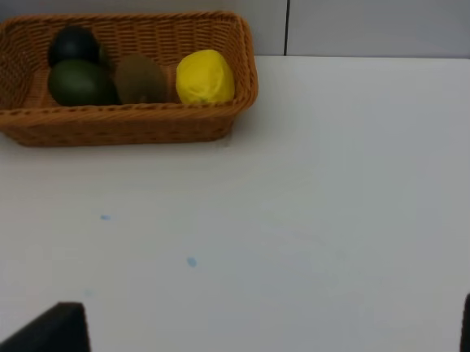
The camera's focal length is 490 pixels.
- remaining stroke from the gripper tips to the orange-tan basket at (131, 122): 0.338 metres.
- gripper lateral delta to the orange-tan basket at (131, 122): 0.119 metres to the left.
